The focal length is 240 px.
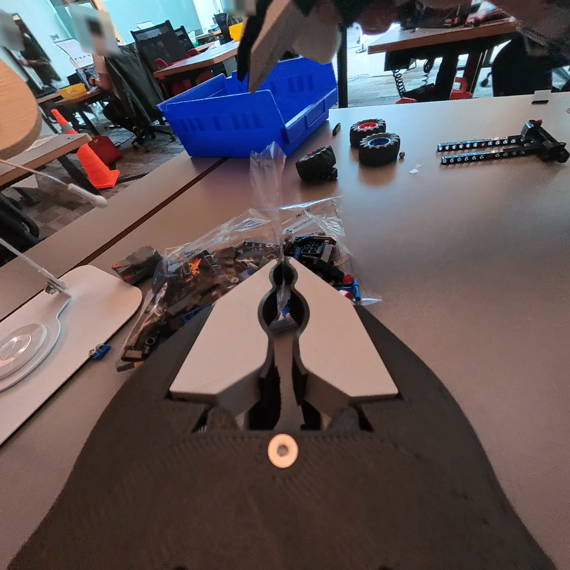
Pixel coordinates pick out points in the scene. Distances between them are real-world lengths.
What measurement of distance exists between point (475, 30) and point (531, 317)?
4.777 ft

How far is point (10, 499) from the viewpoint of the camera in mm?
164

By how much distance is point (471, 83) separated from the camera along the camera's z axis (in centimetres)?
176.0

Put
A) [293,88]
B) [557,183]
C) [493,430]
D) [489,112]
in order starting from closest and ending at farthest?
[493,430]
[557,183]
[489,112]
[293,88]

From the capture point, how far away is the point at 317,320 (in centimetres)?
8.8

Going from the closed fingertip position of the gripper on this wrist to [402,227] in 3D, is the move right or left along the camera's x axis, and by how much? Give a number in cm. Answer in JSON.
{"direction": "right", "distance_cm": 12.4}

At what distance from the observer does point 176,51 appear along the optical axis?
2.412 m

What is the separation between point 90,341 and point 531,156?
1.748ft

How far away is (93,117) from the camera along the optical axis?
467.1 centimetres

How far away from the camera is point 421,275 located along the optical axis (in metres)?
0.210

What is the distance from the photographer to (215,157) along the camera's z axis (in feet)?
1.680

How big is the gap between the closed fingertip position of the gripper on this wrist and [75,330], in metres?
0.253

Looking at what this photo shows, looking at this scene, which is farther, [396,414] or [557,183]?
[557,183]

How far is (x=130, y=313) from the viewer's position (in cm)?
25.3

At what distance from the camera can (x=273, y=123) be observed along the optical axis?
0.379 m

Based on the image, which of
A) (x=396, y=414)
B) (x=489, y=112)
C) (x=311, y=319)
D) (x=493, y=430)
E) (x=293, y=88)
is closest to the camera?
(x=396, y=414)

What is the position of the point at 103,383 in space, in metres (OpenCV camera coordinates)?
(-0.158, 0.085, 0.208)

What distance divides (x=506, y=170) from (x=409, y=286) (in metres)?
0.213

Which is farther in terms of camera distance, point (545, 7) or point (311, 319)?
point (545, 7)

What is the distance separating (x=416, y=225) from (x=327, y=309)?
0.694 ft

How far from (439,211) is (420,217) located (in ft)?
0.070

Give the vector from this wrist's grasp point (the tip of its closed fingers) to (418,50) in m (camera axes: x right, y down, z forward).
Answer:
(0.657, -1.137, 1.023)

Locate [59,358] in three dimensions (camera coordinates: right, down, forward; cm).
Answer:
(-21.9, 7.1, 23.2)

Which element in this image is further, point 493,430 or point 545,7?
point 545,7

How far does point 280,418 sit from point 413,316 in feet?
0.412

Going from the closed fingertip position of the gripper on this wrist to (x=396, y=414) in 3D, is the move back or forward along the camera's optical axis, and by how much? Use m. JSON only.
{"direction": "back", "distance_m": 0.092}

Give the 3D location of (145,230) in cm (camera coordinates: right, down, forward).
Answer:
(-21.5, -8.4, 36.8)
